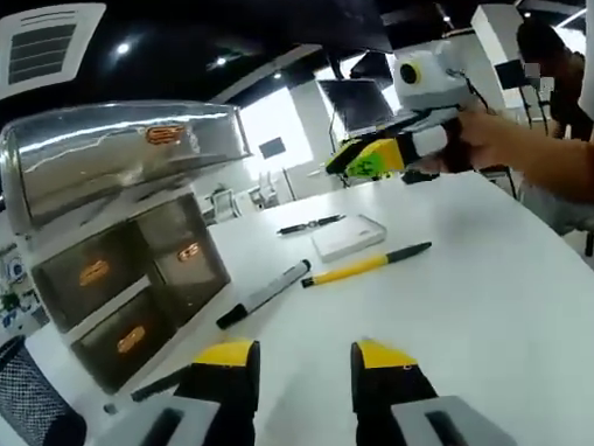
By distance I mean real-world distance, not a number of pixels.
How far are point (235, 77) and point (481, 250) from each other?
15.073ft

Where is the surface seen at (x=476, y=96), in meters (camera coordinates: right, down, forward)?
(0.200, -0.144, 0.195)

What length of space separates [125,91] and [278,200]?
3.215 m

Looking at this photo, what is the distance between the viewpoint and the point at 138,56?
188.7 centimetres

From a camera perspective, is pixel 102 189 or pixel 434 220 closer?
pixel 102 189

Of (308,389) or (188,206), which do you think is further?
(188,206)

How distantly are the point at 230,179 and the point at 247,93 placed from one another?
171.8cm

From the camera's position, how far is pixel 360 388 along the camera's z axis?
0.068 meters

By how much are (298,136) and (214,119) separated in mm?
4359

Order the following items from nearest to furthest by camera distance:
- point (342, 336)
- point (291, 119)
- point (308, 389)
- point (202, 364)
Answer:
1. point (202, 364)
2. point (308, 389)
3. point (342, 336)
4. point (291, 119)

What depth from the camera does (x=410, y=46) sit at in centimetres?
337.1

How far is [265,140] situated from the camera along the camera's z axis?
14.710 feet

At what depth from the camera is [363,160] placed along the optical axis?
0.188 meters

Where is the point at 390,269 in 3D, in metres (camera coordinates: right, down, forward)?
(0.093, 0.046, 0.230)

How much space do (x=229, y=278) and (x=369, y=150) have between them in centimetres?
25.3

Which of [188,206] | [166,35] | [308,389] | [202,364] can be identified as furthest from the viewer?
[166,35]

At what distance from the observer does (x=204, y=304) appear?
0.927 ft

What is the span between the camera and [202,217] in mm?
313

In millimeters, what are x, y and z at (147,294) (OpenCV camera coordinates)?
(-152, 72, 210)

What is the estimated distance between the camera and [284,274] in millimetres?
278

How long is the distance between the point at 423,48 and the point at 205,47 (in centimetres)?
375.3

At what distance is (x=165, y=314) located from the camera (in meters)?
0.224

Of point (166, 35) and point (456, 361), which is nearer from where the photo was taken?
point (456, 361)
